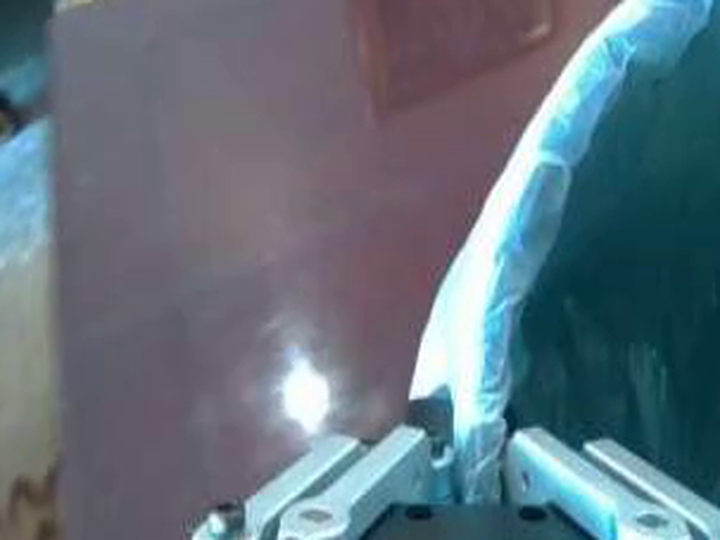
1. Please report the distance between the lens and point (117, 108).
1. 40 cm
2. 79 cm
2.
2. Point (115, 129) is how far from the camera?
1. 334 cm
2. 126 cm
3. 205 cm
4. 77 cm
4.
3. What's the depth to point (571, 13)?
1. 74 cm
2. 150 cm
1.
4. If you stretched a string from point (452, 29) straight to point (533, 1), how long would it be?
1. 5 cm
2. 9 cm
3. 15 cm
2.
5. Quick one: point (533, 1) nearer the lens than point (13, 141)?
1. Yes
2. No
1.
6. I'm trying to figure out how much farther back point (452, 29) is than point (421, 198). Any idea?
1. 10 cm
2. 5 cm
1.
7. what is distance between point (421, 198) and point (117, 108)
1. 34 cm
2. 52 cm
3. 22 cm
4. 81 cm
1.
